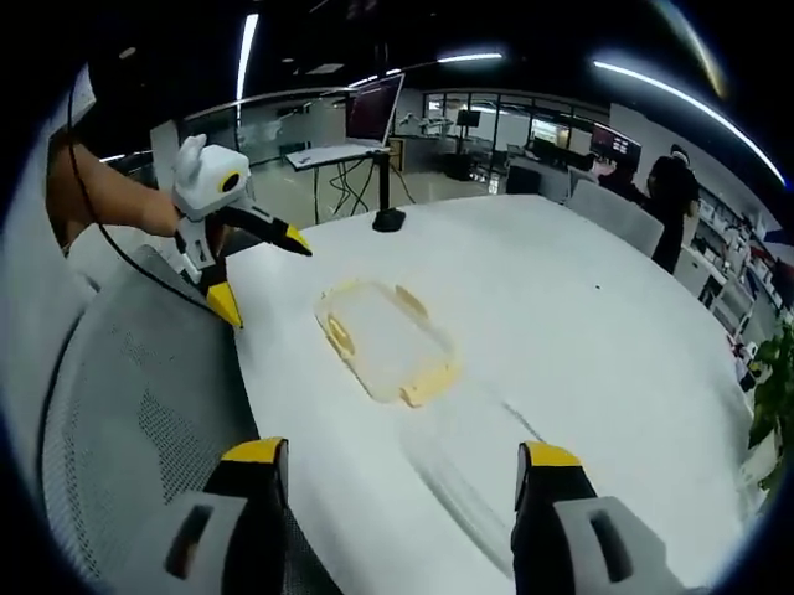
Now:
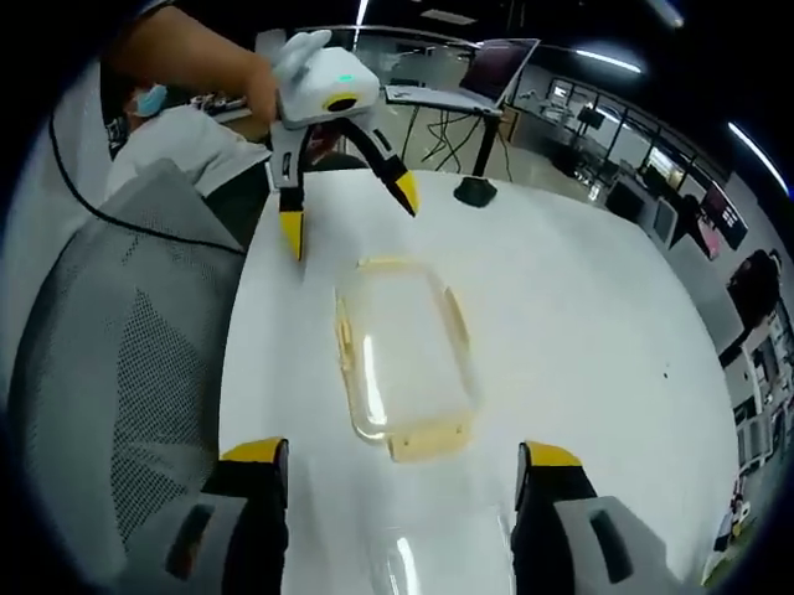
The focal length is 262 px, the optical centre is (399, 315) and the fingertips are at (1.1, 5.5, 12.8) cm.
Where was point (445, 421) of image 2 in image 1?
[435, 365]
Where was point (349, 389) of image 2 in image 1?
[355, 370]
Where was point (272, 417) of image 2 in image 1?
[303, 413]
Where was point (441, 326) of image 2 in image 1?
[402, 312]
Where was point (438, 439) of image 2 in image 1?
[437, 377]
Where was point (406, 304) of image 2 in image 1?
[370, 307]
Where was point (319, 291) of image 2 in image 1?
[301, 323]
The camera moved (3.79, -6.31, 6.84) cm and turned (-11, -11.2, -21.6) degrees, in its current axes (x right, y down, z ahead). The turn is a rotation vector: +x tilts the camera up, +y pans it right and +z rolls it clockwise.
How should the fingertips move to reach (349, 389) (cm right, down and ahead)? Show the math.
Match in image 1: (355, 370)
Lens distortion: small
Corrected for the turn = (355, 370) rotated by (11, 11.2, 21.6) degrees = (399, 310)
Parallax in y = 310 - 389 = -79 px
Pixels from centre = 310 - 315 = -5 px
Depth = (focal length * move down - pixels from centre * move ahead) / parallax = (262 * (-6.31) - (-5) * 6.84) / (-79) = (-1653.22 - (-34.2)) / (-79) = -1619.02 / (-79) = 20.5 cm
Right of the camera ~ -4.1 cm
Down from the camera ~ 6.0 cm
Offset = (right, down, depth) - fingertips = (-4.1, 6.0, 20.5) - (1.1, 5.5, 12.8) = (-5.2, 0.5, 7.7) cm
Between the fingers? no
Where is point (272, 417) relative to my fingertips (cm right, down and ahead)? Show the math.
Match in image 1: (303, 413)
Lens distortion: too large to triangulate
Depth by eye ~ 18.0 cm
Right of the camera ~ -10.2 cm
Down from the camera ~ 8.1 cm
Offset = (right, down, depth) - fingertips = (-10.2, 8.1, 18.0) - (1.1, 5.5, 12.8) = (-11.3, 2.6, 5.2) cm
Between the fingers? no
